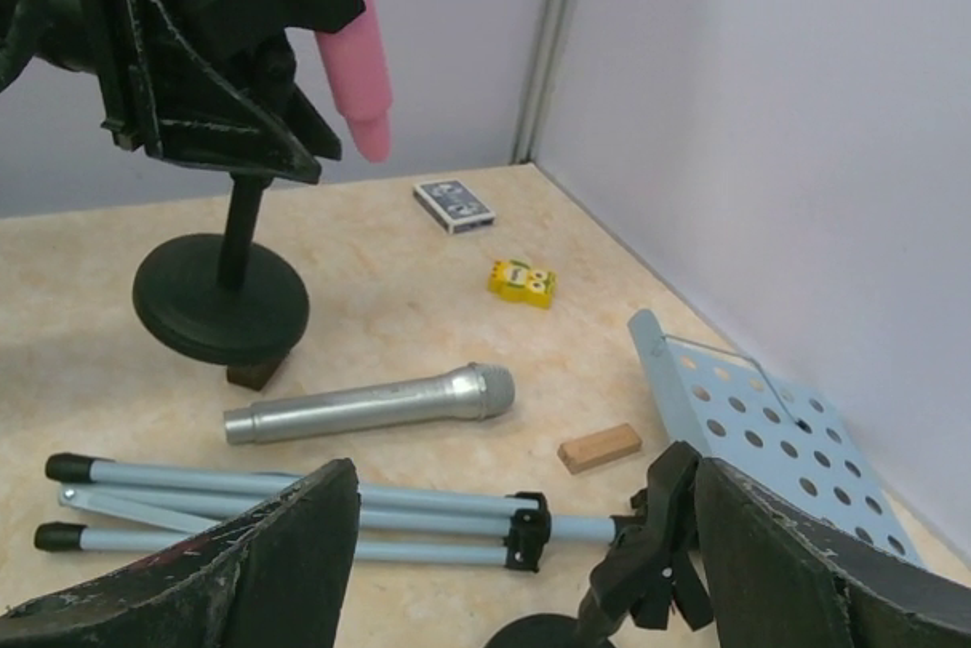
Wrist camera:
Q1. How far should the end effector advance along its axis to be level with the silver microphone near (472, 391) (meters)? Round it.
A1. 0.29 meters

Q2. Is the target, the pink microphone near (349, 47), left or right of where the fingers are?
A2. left

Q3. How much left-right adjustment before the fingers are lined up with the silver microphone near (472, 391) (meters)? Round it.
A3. 0.06 meters to the left

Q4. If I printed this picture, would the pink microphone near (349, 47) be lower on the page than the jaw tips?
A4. no

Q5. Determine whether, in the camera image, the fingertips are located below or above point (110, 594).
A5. above

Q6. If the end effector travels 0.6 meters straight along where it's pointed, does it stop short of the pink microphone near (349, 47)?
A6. no

